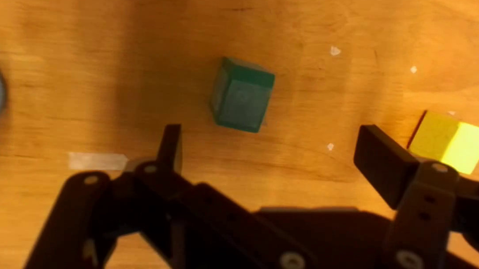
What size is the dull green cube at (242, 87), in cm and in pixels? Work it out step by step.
Physical size: about 4.1 cm
Endpoints: (231, 127), (250, 63)
Apparent size = sqrt((250 - 231)^2 + (127 - 63)^2) = 67 px
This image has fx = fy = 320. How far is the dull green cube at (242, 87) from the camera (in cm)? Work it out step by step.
Distance from the camera = focal length * physical size / apparent size = 320 * 4.1 / 67 = 19.6 cm
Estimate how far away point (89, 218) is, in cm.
8.8
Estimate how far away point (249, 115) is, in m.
0.194
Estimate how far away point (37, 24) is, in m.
0.204
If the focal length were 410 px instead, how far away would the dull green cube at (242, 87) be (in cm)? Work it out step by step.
Distance from the camera = focal length * physical size / apparent size = 410 * 4.1 / 67 = 25.1 cm
